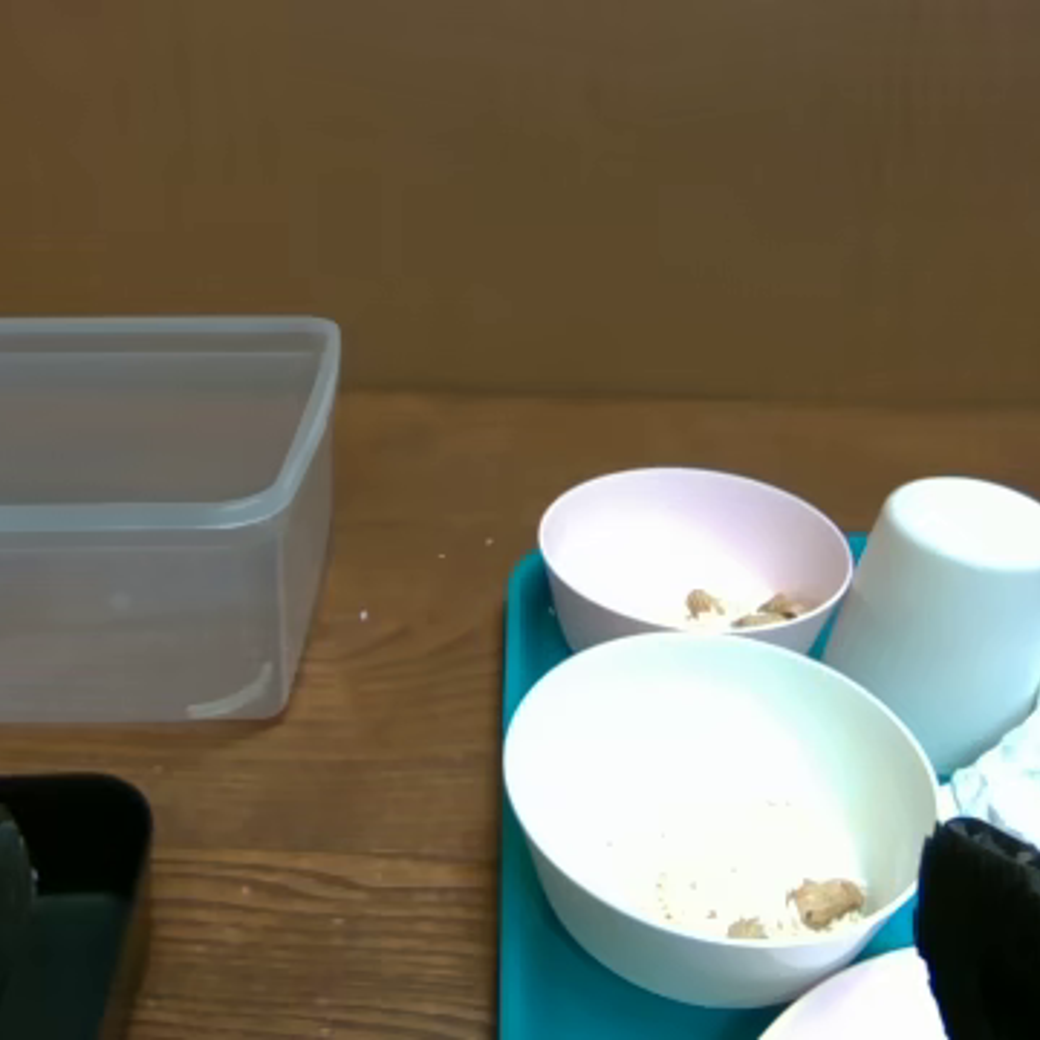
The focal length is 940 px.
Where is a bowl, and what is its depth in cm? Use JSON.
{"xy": [683, 723], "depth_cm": 30.4}
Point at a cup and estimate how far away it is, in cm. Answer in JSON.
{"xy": [946, 631], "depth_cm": 30.3}
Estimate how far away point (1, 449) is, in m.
0.466
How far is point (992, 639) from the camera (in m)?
0.299
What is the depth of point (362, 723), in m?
0.352
